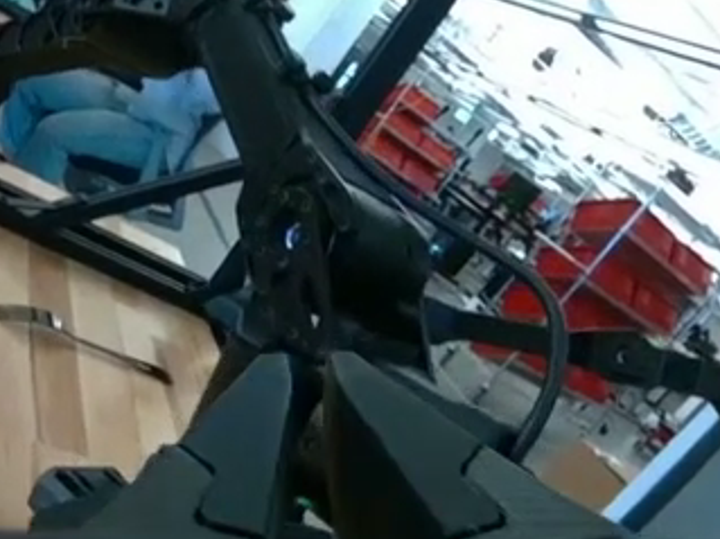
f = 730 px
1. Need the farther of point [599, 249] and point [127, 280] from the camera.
point [599, 249]
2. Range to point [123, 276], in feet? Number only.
2.5
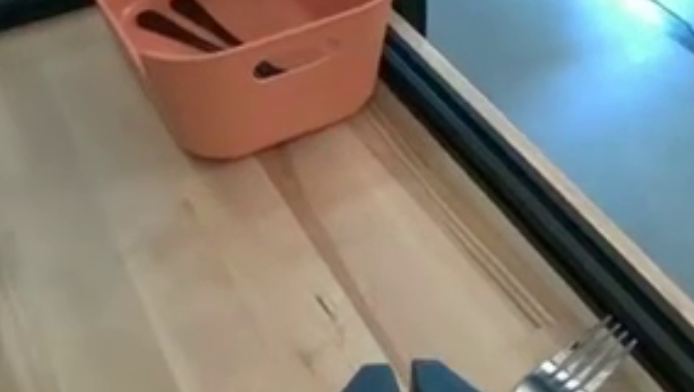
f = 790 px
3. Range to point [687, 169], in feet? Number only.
5.5
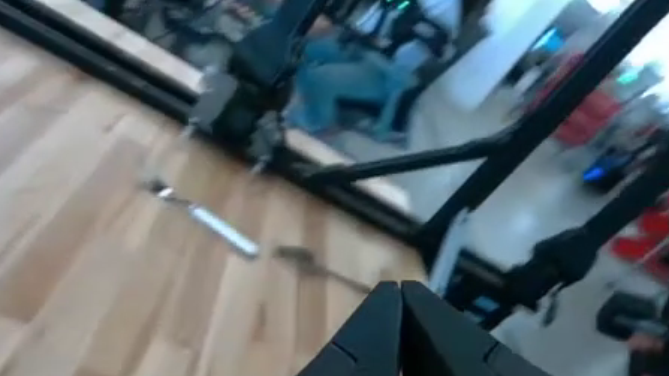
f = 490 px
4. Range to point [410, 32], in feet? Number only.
6.1
